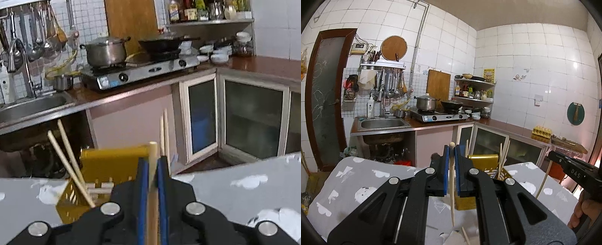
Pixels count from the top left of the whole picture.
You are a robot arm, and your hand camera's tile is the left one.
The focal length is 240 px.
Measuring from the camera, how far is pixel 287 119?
118.4 cm

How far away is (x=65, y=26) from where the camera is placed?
1.466 metres

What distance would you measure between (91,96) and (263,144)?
3.688ft

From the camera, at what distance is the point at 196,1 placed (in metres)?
1.764

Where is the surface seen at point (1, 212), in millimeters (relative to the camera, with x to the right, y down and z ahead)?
(-334, 211, 427)

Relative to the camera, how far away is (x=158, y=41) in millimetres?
1456

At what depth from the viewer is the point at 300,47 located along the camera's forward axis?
4.757 feet

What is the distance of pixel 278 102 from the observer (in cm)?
121.5

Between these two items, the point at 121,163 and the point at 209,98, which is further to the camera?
the point at 209,98

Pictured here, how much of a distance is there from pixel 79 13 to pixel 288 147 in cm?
166.7

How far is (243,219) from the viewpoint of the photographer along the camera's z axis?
0.366m

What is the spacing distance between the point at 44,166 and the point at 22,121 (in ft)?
1.834

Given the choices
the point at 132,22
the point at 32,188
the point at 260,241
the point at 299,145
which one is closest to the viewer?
the point at 260,241

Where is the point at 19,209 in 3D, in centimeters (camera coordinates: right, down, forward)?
(-28.9, 20.0, 43.8)

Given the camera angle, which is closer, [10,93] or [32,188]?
[32,188]

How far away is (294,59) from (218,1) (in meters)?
0.799

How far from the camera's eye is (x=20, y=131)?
1.053 m

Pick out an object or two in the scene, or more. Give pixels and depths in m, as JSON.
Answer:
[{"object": "grey cloth", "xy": [283, 194], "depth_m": 0.396}, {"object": "holder", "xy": [108, 160], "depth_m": 0.332}]
